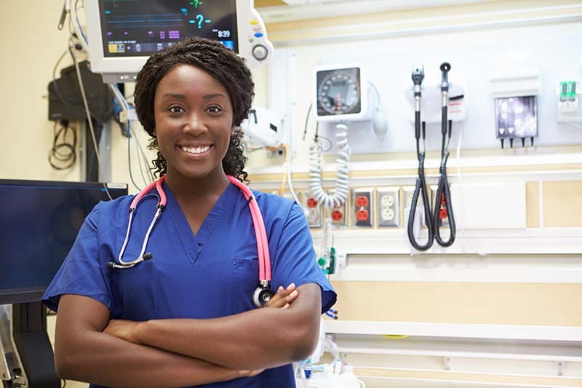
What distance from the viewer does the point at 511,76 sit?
2.11m

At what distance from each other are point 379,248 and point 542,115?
75 cm

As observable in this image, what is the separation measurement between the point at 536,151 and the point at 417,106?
46 centimetres

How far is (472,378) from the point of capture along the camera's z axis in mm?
2105

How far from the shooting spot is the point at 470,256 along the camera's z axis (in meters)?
2.15

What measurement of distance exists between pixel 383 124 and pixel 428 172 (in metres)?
0.25

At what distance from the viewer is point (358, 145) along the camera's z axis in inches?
92.7

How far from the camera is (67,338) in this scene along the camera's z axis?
109 cm

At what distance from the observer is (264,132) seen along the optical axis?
2182 mm

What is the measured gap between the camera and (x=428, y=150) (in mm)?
2277

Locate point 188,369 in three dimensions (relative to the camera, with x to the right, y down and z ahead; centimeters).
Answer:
(-18, 31, 106)

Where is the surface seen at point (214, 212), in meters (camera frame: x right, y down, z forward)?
(-0.16, 0.04, 1.25)

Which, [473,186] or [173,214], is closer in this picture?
[173,214]

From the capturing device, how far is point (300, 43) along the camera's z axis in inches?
96.9

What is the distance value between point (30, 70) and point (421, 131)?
177cm

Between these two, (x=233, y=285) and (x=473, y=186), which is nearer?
(x=233, y=285)

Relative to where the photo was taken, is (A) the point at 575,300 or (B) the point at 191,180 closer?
(B) the point at 191,180

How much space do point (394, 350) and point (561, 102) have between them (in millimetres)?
1054

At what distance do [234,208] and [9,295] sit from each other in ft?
2.96

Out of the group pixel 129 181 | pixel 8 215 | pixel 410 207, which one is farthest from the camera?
pixel 129 181

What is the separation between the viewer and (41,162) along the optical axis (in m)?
2.71

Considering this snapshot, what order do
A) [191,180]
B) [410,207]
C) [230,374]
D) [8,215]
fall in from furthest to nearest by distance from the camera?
[410,207], [8,215], [191,180], [230,374]

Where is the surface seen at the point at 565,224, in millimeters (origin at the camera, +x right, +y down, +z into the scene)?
(929, 103, 2039)
